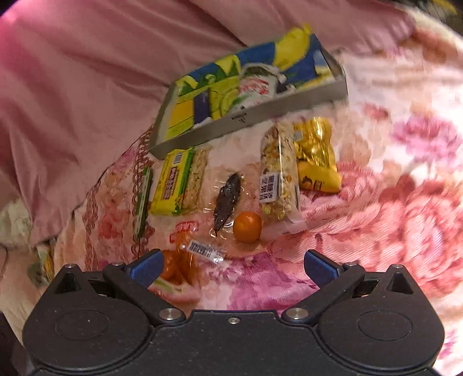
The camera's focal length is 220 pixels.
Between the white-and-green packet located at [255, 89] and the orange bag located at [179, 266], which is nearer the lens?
the orange bag
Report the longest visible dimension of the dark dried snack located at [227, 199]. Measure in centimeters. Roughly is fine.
roughly 8cm
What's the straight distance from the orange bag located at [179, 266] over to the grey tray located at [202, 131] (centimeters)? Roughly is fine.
roughly 20cm
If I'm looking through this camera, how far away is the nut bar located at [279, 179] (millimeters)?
roughly 214mm
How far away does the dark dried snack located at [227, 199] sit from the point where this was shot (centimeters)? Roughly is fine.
roughly 27cm
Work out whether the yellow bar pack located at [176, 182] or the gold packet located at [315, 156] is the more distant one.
the yellow bar pack
